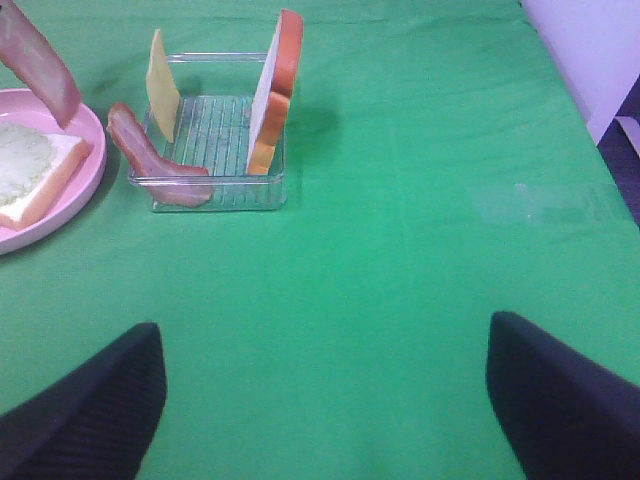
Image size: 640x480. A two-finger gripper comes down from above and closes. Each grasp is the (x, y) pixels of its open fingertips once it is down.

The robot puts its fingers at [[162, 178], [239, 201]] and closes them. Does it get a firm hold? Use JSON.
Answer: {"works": false, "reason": "too_narrow"}

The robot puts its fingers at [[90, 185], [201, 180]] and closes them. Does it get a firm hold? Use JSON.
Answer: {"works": false, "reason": "misses"}

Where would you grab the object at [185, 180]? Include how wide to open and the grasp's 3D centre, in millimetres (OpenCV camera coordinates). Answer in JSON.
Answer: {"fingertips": [[201, 210], [215, 169]], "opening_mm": 53, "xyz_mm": [-104, -31, 465]}

